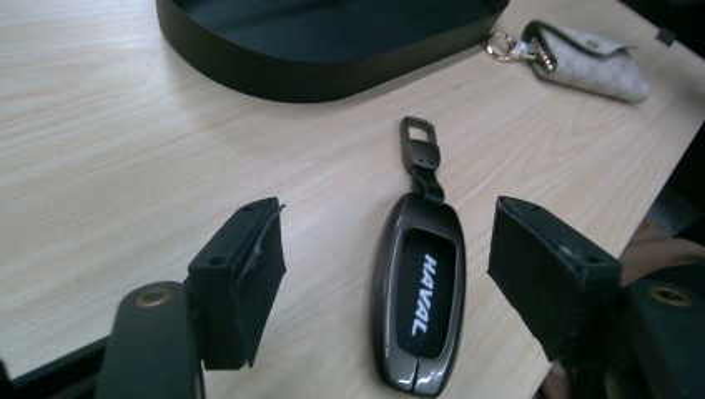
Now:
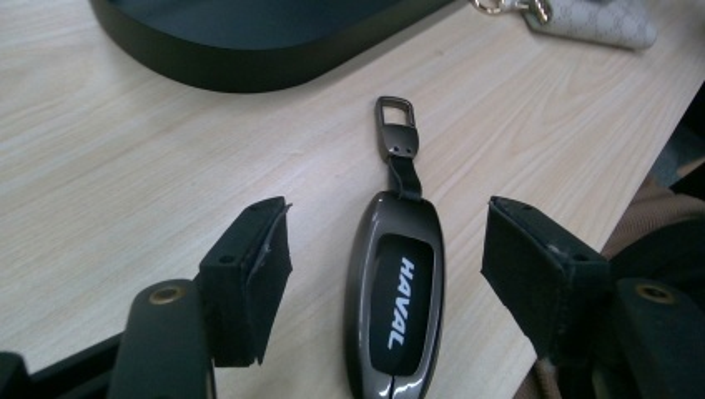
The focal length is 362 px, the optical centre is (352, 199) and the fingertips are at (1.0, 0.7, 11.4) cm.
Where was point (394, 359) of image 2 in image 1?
[418, 345]
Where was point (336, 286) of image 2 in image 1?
[362, 276]
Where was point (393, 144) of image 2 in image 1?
[417, 155]
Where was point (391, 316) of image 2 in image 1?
[415, 305]
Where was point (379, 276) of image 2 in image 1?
[405, 268]
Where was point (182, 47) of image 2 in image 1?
[229, 49]
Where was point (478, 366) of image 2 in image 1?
[495, 365]
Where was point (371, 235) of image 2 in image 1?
[399, 229]
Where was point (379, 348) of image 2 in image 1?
[404, 333]
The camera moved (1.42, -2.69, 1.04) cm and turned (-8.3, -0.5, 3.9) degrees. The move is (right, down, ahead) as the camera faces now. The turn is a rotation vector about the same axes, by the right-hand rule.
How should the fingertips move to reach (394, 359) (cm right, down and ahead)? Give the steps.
Match in image 1: (418, 345)
Lens distortion: small
Corrected for the turn = (418, 345) rotated by (8.3, 0.5, -3.9) degrees = (426, 283)
Parallax in y = 283 - 359 = -76 px
Pixels from centre = 283 - 199 = 84 px
Depth = (focal length · move down - pixels from centre · move ahead) / parallax = (362 · (-2.69) - 84 · 1.04) / (-76) = (-973.78 - 87.36) / (-76) = -1061.14 / (-76) = 14.0 cm
Right of the camera = (x - centre x) · depth / focal length = (394 - 352) · 14.0 / 362 = 1.6 cm
Down from the camera = (y - centre y) · depth / focal length = (359 - 199) · 14.0 / 362 = 6.2 cm
From the fingertips = (right, down, depth) - fingertips = (1.6, 6.2, 14.0) - (1.0, 0.7, 11.4) = (0.6, 5.5, 2.6) cm
Would closing now pinch that exact spot? no
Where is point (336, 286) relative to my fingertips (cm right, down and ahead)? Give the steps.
Match in image 1: (362, 276)
Lens distortion: small
Corrected for the turn = (362, 276) rotated by (8.3, 0.5, -3.9) degrees = (368, 222)
Parallax in y = 222 - 286 = -64 px
Pixels from centre = 222 - 199 = 23 px
Depth = (focal length · move down - pixels from centre · move ahead) / parallax = (362 · (-2.69) - 23 · 1.04) / (-64) = (-973.78 - 23.92) / (-64) = -997.7 / (-64) = 15.6 cm
Right of the camera = (x - centre x) · depth / focal length = (336 - 352) · 15.6 / 362 = -0.7 cm
Down from the camera = (y - centre y) · depth / focal length = (286 - 199) · 15.6 / 362 = 3.7 cm
From the fingertips = (right, down, depth) - fingertips = (-0.7, 3.7, 15.6) - (1.0, 0.7, 11.4) = (-1.7, 3.0, 4.2) cm
Would closing now pinch that exact spot? no
